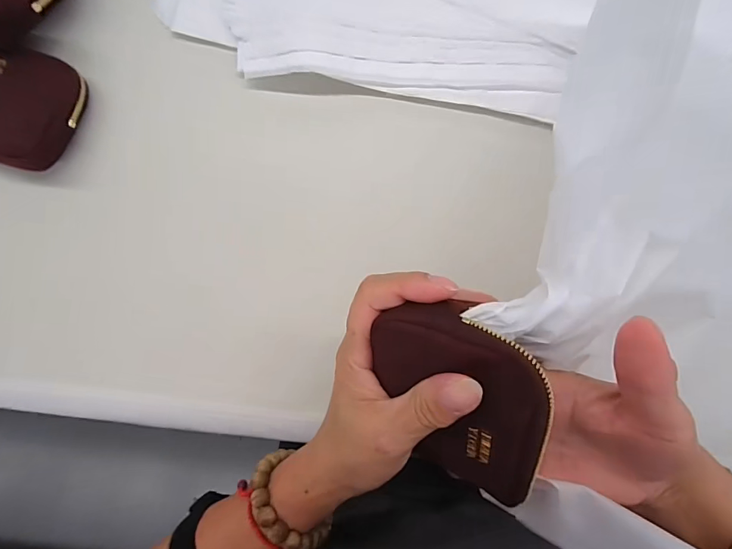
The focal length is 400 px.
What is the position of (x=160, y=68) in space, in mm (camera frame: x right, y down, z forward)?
(-158, -158, 306)

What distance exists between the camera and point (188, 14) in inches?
11.68

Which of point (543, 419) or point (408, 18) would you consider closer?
point (543, 419)

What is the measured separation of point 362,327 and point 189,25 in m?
0.269

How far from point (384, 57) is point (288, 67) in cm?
6.9

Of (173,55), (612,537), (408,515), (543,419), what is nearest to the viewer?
(543,419)

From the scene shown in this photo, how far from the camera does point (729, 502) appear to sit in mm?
209

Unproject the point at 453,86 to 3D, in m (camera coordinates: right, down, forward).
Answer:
(0.063, -0.134, 0.284)

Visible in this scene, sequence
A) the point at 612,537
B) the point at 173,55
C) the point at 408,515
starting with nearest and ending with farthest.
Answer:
the point at 612,537
the point at 408,515
the point at 173,55

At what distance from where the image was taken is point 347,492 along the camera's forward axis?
0.687 feet

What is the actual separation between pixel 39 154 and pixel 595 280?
353mm

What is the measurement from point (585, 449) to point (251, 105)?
0.327 m

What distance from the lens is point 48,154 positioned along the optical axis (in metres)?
0.283

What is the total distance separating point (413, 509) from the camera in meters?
0.282

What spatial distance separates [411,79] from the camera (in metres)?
0.286

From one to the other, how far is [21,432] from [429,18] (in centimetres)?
160.3

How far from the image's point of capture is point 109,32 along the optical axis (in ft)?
0.970

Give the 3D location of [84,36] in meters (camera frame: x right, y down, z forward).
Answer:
(-0.206, -0.174, 0.292)

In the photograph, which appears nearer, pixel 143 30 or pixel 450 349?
pixel 450 349

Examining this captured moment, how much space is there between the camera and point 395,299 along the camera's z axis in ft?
0.597

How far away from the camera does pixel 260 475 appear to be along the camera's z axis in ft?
0.745

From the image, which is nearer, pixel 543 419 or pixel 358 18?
pixel 543 419

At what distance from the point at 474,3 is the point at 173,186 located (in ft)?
0.964
